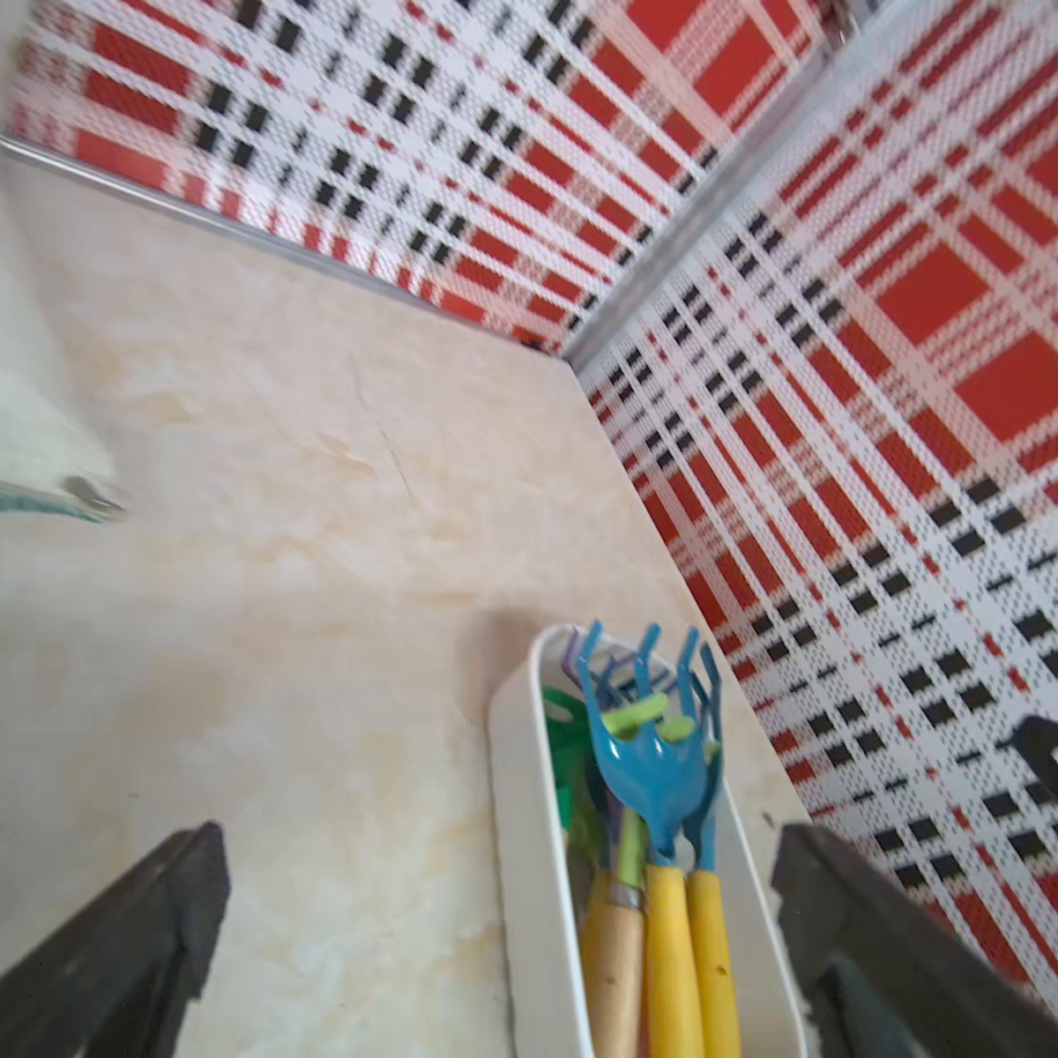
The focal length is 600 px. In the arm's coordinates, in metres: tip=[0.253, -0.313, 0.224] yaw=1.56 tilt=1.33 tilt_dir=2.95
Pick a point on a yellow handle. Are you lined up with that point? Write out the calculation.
Yellow handle: at (713, 967)
Going straight down, the gripper lands at: (144, 1039)
Gap right in the picture ≈ 0.240 m
Gap up in the picture ≈ 0.036 m
Picture right, in the arm's axes = (cos(yaw), sin(yaw)) = (cos(1.56), sin(1.56)) = (0.011, 1.000)
Picture up, in the arm's axes = (-sin(yaw), cos(yaw)) = (-1.000, 0.011)
Move = gap right × picture right + gap up × picture up = 0.240 × (0.011, 1.000) + 0.036 × (-1.000, 0.011) = (-0.033, 0.240) m
Target = tip + move = (0.253, -0.313) + (-0.033, 0.240) = (0.220, -0.073) m
Distance to move = √((-0.033)² + 0.240²) = 0.242 m
Lined up (within 0.02 m)? 0.242 ≥ 0.02, so no
